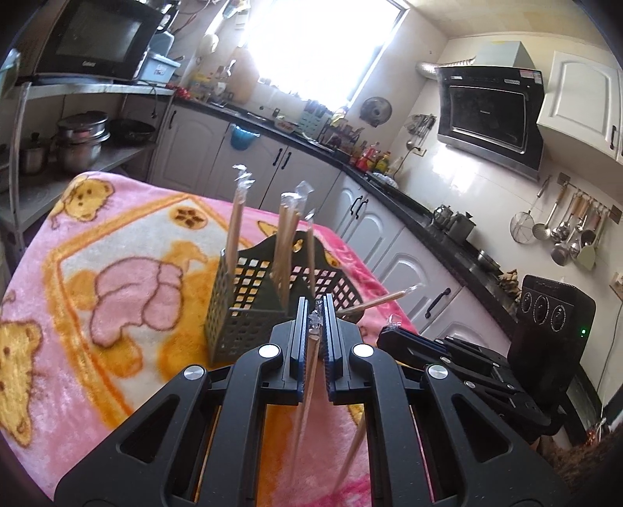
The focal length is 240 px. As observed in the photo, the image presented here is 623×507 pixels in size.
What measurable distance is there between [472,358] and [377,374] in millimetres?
140

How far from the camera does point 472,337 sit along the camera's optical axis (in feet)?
1.776

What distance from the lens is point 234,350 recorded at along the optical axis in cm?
24.7

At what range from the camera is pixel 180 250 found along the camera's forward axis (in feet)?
1.238

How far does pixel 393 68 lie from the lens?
1.693 m

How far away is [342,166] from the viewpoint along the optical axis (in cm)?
157.4

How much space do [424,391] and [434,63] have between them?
2.812m

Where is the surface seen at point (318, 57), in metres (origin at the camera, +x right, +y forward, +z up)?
(0.069, 1.640, 1.700)

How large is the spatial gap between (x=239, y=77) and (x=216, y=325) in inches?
78.11

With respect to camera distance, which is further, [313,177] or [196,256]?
[313,177]

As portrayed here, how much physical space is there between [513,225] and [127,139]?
6.762ft

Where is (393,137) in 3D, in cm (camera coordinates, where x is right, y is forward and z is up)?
(78.8, 201.7, 106.2)

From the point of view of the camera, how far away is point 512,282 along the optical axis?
73.0 centimetres

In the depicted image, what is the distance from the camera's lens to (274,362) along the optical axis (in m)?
0.073

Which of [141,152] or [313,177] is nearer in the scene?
[141,152]

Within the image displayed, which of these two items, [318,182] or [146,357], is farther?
[318,182]

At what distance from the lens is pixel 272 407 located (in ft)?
0.766

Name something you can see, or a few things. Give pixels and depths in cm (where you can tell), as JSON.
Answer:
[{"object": "dark green slotted utensil holder", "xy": [249, 308]}, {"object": "wall", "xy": [521, 195]}, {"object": "pink bear-print blanket", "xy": [117, 242], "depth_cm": 30.4}]
